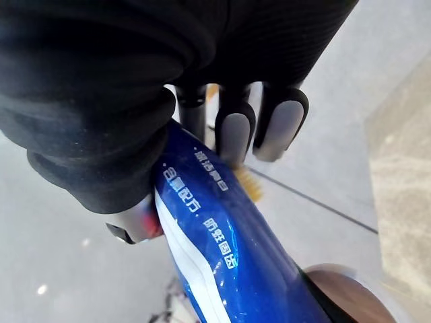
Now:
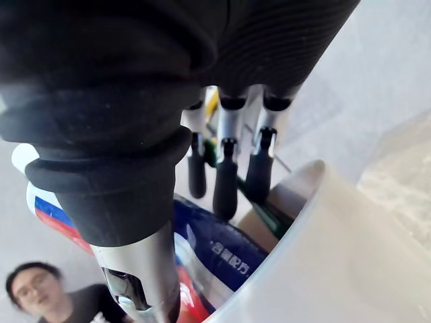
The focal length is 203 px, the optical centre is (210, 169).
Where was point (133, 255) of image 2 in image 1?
moved
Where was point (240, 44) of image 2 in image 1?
on the gripper
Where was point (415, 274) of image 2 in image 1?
out of view
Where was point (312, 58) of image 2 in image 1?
on the gripper
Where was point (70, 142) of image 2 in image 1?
on the gripper
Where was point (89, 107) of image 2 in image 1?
on the gripper
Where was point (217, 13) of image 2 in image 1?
on the gripper
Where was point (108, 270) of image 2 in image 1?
on the gripper
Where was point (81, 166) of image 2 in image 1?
on the gripper
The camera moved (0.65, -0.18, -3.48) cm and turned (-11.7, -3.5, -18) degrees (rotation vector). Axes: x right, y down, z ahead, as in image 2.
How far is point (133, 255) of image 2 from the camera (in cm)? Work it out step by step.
Same point in image 1: it moved, so can't triangulate
Estimated depth: about 7.2 cm
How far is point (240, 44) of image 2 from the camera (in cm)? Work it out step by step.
Same point in image 1: it moves with the camera, so can't triangulate
Estimated depth: about 6.5 cm
